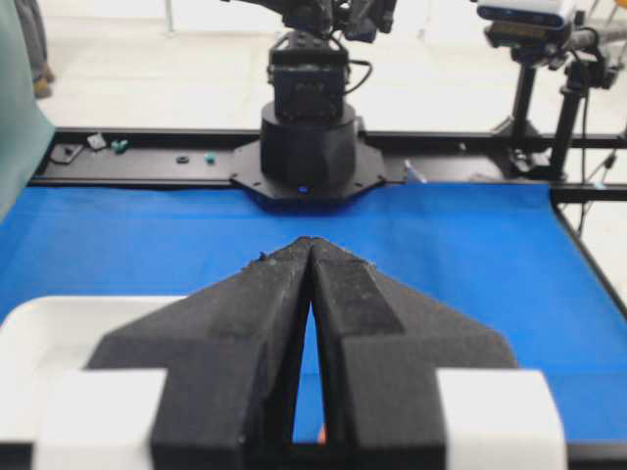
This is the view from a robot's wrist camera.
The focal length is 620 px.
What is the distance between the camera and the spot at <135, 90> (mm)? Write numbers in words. Three thousand five hundred twenty-two millimetres
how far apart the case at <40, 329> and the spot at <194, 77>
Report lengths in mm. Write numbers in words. Three thousand three hundred ninety-two millimetres
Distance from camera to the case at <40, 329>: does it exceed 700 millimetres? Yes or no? No
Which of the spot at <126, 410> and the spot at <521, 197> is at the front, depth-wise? The spot at <126, 410>
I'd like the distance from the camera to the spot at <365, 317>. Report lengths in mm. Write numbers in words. One hundred one millimetres
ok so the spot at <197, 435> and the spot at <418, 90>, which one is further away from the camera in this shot The spot at <418, 90>
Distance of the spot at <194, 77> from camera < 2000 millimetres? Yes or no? No
